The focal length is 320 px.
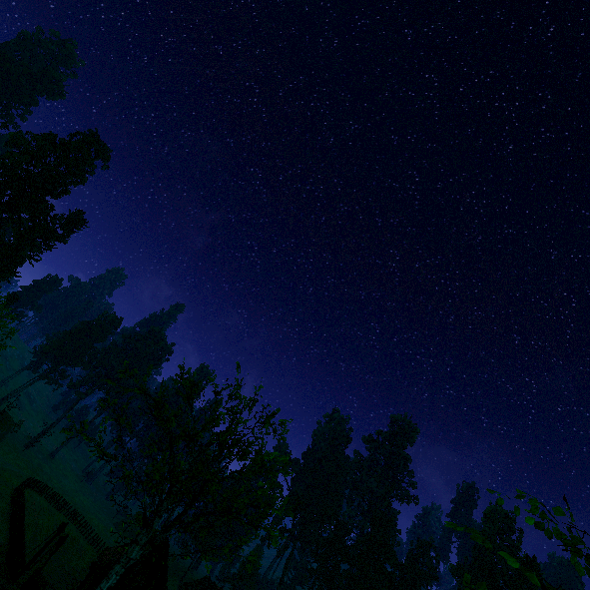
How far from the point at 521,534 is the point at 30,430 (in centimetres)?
11684

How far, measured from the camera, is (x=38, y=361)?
81.4m

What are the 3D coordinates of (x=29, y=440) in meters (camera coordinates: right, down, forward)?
(-59.56, 32.64, 73.46)

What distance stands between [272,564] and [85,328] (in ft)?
239

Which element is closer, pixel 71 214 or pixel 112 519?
pixel 71 214

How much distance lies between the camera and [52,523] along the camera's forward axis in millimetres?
41057

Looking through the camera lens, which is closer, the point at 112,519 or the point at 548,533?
the point at 548,533

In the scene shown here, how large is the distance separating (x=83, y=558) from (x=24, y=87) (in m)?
102

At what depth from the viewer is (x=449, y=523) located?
443 centimetres

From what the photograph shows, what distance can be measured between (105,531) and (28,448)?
81.6 ft

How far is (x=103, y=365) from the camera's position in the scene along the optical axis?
259 feet

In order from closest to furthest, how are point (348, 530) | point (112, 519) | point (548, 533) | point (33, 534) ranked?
point (548, 533) → point (33, 534) → point (348, 530) → point (112, 519)

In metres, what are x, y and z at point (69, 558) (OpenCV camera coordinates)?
(-27.85, 32.53, 40.62)

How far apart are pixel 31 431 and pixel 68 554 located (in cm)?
5328

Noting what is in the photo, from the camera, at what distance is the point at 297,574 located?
262ft

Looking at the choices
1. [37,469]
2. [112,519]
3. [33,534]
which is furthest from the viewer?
[112,519]

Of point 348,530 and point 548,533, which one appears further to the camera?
point 348,530

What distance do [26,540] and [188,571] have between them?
49287 millimetres

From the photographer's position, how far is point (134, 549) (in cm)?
1712

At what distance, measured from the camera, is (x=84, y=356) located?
3057 inches

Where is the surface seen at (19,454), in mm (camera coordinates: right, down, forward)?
(-49738, 28796, 59202)

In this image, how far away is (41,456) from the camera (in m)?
71.7

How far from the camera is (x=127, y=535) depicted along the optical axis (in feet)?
226
